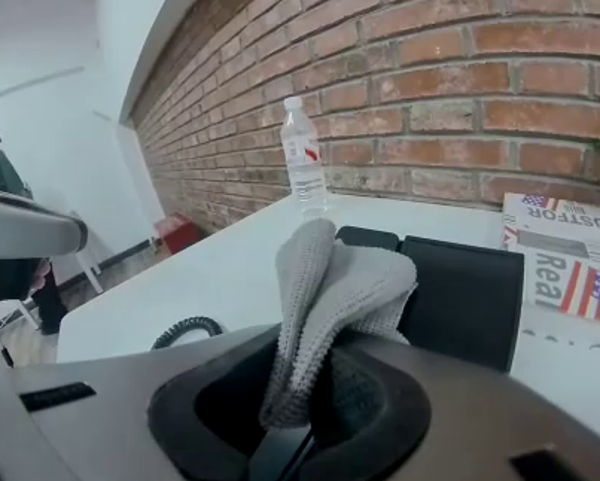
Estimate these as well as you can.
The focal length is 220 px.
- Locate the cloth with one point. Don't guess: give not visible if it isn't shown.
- (331,282)
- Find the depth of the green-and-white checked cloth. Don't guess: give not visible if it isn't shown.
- not visible
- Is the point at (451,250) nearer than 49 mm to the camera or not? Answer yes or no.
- no
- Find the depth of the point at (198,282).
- 316 mm
